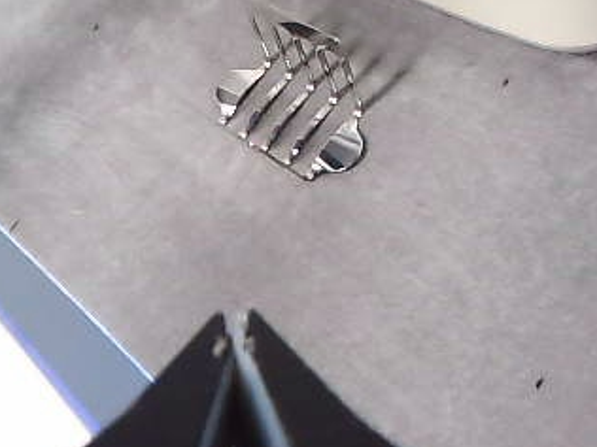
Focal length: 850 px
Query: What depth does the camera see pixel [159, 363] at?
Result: I'd say 49.0 cm.
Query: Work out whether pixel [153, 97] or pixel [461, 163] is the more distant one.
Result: Pixel [153, 97] lies farther out.
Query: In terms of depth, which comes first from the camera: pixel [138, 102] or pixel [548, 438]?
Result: Pretty sure it's pixel [548, 438].
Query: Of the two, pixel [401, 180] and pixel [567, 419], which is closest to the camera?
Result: It looks like pixel [567, 419] is nearer.
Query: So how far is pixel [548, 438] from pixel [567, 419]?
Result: I get 1.2 cm.
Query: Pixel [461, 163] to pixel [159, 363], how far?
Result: About 20.4 cm, straight-line.
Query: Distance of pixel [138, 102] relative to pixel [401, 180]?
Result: approx 19.5 cm
